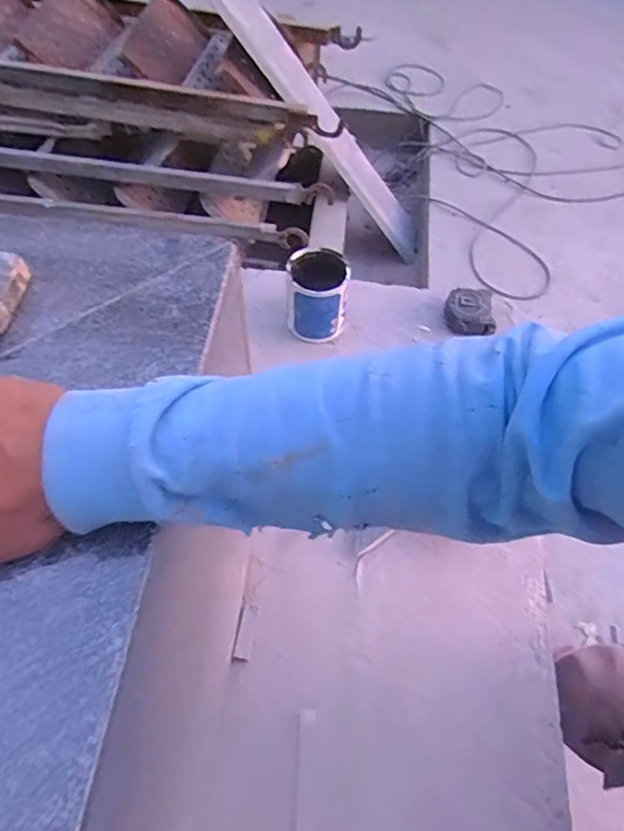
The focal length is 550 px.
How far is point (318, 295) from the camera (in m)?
0.848
